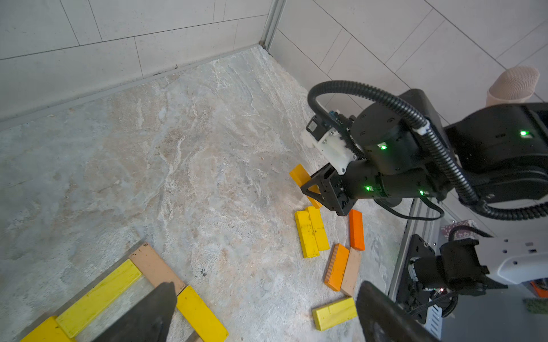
Input: How far forward along the gripper's axis does the yellow block at <90, 305> sit relative to the gripper's fingertips?
A: 12.5 cm
B: 3.9 cm
C: 8.5 cm
D: 5.8 cm
Output: C
Input: To aim at the yellow block at <90, 305>, where should the TCP go, across and up or down?
A: 22.1 cm right and 15.4 cm down
B: 22.1 cm left and 15.4 cm up
C: 22.1 cm right and 15.4 cm up
D: 22.1 cm left and 15.4 cm down
Output: D
Input: do i go right to grab the orange block at <356, 221>?
A: No
B: Yes
Output: B
Input: In the direction the gripper is pointing, how far off is the orange block at <356, 221>?
A: 30.6 cm
B: 47.5 cm
C: 73.8 cm
D: 114.6 cm
Output: A
